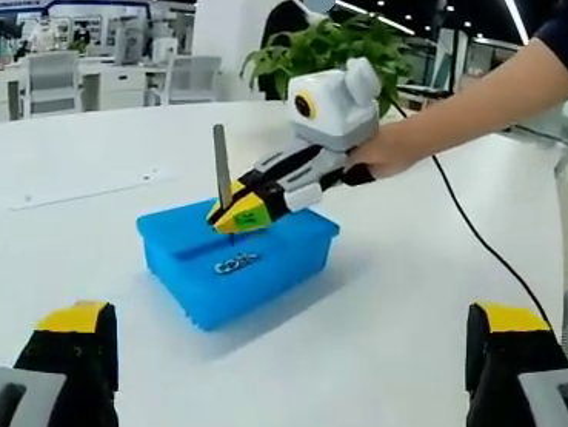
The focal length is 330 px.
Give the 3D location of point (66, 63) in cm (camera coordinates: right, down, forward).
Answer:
(-163.7, -103.1, 183.2)

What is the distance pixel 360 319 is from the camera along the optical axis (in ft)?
0.92

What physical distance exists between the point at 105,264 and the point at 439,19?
85.34 inches

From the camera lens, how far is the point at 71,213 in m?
0.36

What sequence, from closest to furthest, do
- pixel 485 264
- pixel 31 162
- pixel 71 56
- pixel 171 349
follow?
pixel 171 349 → pixel 485 264 → pixel 31 162 → pixel 71 56

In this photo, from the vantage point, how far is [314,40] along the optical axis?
0.67 meters

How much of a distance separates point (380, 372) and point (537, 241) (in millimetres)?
408

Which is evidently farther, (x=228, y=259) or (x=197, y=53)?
(x=197, y=53)

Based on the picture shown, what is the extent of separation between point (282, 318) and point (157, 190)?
0.954 ft

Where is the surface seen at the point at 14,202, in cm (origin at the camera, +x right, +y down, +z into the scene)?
(-38.2, 0.4, 34.6)

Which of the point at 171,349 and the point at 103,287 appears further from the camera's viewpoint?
the point at 103,287

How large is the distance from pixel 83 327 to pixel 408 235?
414 mm

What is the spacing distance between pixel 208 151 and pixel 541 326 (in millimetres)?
639

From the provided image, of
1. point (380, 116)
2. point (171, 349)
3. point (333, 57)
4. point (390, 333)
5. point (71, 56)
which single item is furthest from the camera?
point (71, 56)

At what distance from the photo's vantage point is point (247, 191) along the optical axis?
300 mm

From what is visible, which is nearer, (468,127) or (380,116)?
(468,127)

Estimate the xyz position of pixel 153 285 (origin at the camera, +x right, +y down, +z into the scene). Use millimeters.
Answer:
(-122, 71, 285)

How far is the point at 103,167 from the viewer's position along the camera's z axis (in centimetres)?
50.3

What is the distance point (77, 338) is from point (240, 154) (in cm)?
59.9

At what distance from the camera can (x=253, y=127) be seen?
2.911 ft

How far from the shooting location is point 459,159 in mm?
849

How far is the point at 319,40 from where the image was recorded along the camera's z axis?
2.197ft

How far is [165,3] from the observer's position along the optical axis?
4.97m
